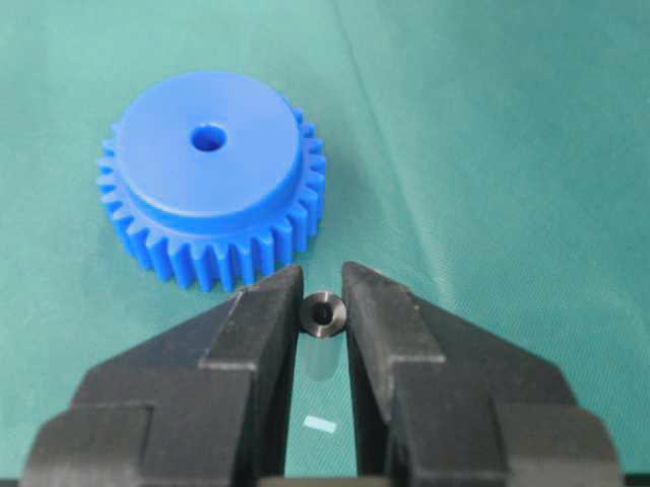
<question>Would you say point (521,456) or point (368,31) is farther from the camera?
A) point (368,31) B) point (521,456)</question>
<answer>A</answer>
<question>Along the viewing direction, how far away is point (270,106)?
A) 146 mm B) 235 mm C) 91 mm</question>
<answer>B</answer>
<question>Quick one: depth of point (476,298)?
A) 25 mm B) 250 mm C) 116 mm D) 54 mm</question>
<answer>B</answer>
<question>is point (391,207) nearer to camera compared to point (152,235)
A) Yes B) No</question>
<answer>B</answer>
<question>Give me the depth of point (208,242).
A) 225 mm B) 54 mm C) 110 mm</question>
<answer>A</answer>
